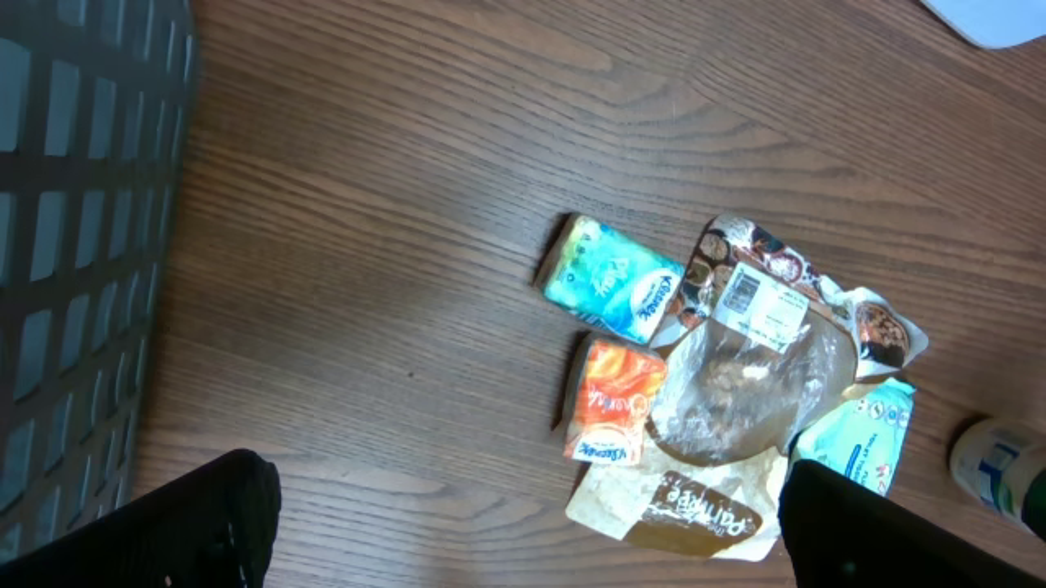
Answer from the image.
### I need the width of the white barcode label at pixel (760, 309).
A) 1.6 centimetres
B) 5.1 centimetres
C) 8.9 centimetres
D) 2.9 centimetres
B

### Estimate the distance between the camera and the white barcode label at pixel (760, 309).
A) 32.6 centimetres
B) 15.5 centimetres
A

